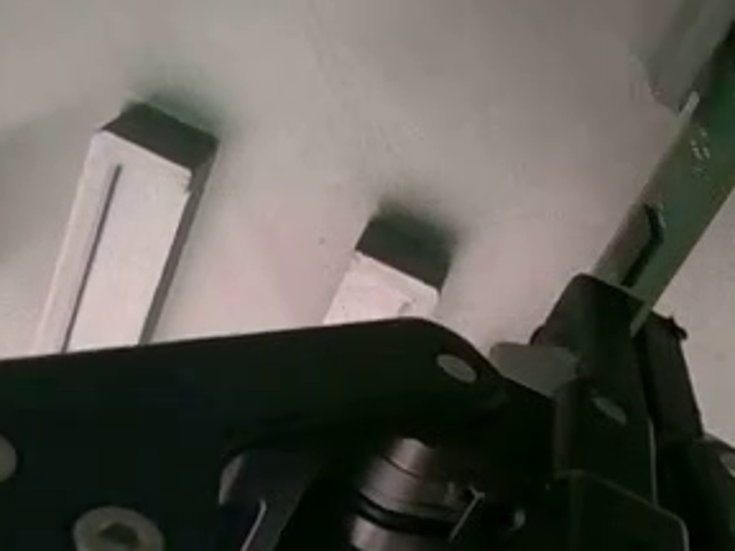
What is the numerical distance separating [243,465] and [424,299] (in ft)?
0.309

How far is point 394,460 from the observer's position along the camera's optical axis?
10.9cm

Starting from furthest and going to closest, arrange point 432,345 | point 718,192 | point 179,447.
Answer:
point 718,192
point 432,345
point 179,447

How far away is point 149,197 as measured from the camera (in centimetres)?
18.9

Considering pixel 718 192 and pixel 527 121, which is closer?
pixel 718 192

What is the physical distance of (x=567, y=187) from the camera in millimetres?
182

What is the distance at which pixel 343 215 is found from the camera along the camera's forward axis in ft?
0.632

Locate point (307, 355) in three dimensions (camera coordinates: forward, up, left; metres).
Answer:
(0.109, -0.009, 0.006)

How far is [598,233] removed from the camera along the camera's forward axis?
184 mm

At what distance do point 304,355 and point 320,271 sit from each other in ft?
0.295

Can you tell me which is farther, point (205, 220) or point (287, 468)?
point (205, 220)

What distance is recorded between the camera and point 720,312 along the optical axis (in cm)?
18.6

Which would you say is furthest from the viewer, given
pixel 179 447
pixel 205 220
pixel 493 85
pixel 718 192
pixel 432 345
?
pixel 205 220

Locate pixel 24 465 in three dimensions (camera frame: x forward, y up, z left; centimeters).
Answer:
(8.0, -1.5, 2.6)

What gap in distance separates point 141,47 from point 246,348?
0.097 m

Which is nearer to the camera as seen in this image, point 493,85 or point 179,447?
point 179,447

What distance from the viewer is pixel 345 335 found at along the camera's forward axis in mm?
115

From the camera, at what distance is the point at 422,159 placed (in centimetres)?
18.5

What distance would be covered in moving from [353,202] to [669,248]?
62mm

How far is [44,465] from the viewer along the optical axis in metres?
0.081

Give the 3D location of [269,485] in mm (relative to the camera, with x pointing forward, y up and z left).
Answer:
(99, -20, 9)

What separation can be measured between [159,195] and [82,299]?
28mm
